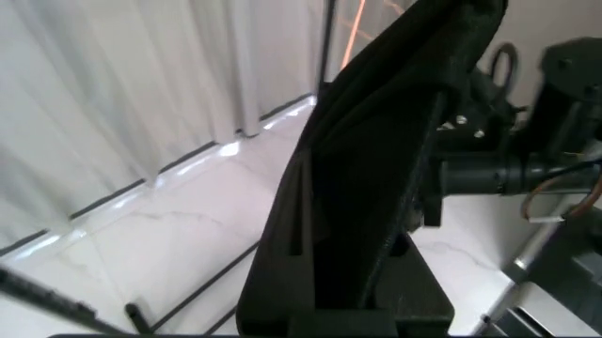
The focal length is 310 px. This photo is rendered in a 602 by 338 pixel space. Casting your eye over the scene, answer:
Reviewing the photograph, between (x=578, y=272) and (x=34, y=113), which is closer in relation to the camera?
(x=578, y=272)

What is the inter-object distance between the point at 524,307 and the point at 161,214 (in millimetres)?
1281

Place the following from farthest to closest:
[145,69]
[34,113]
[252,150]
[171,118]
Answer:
[252,150]
[171,118]
[145,69]
[34,113]

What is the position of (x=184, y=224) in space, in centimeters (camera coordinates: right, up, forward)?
(-48.5, -23.1, 129.7)

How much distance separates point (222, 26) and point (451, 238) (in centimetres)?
128.3

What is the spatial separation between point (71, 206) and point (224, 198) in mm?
608

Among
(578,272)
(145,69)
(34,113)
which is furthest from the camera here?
(145,69)

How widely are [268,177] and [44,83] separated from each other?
88.8 cm

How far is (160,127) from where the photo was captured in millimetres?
1334

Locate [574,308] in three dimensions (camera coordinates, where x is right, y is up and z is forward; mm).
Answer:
(377, -189, 419)

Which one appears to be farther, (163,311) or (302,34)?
(302,34)

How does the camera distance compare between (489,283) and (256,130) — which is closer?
(489,283)

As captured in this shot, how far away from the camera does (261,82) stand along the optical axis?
59.47 inches

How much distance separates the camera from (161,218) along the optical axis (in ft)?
4.30

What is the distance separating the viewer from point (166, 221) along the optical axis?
1.30 meters

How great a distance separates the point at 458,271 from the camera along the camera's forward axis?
122.7 cm

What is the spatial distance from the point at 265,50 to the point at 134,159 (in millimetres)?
747

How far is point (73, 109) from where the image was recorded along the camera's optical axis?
1042 mm

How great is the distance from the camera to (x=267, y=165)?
151.6cm

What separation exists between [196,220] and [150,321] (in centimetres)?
41.0

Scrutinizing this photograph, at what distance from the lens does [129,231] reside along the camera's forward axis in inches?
49.79

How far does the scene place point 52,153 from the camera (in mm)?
1091

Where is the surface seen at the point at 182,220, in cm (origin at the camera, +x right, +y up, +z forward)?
(-50.2, -21.3, 131.2)
